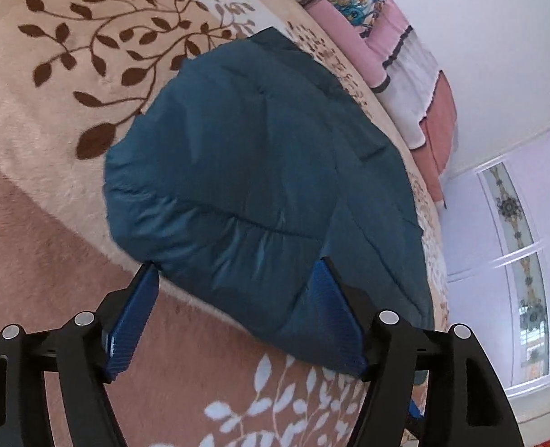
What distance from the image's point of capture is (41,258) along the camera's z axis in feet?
0.35

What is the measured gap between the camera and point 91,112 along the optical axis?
0.14 m

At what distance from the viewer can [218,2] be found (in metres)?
0.30

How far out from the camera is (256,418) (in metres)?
0.19

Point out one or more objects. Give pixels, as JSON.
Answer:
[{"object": "teal jacket", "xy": [258, 187]}]

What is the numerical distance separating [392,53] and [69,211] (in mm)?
1218

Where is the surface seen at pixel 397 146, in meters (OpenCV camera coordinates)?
(0.428, -0.249, 0.853)

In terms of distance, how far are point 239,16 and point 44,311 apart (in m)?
0.44

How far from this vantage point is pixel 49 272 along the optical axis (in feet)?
0.36

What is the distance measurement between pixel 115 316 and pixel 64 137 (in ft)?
0.42

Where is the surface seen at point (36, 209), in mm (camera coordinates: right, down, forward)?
(-129, -4, 109)

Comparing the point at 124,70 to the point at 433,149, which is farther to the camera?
the point at 433,149

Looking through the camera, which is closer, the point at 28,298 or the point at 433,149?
the point at 28,298

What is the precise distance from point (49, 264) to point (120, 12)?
0.23m

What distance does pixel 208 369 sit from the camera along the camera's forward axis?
17.3 cm

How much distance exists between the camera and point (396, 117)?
942 millimetres

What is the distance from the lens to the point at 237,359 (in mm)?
192

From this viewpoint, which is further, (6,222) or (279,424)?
(279,424)
